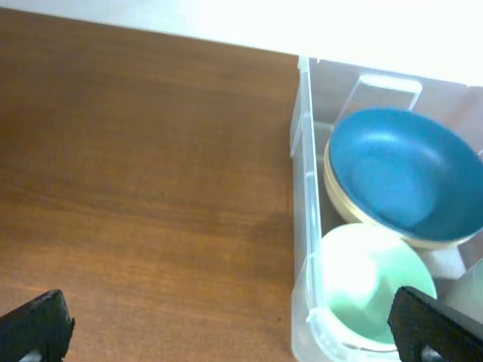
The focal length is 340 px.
Input: can u tell if the bowl seen at 412,185 is left or right of gripper
Output: Going by the photo, right.
Input: Distance the end effector must still advance to draw level with the bowl seen at 412,185 in centimetres?
Output: 33.8 centimetres in the pointing direction.
